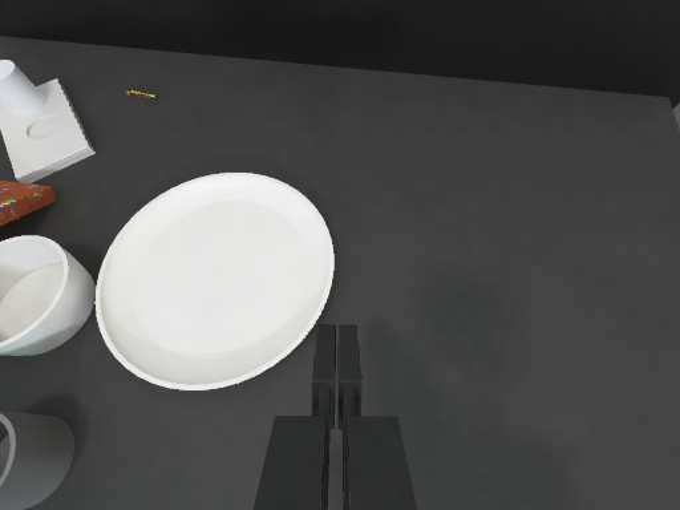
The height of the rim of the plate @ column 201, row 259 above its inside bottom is 1.0 cm.
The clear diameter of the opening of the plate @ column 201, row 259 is 15.9 cm.
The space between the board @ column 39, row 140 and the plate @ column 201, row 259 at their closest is 9.9 cm.
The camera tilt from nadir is 27 deg.
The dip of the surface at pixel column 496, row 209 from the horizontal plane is 0 deg.
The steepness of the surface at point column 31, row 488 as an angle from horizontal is 89 deg.
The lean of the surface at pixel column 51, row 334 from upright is 8 deg.
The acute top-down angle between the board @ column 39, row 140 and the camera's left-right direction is 55 deg.
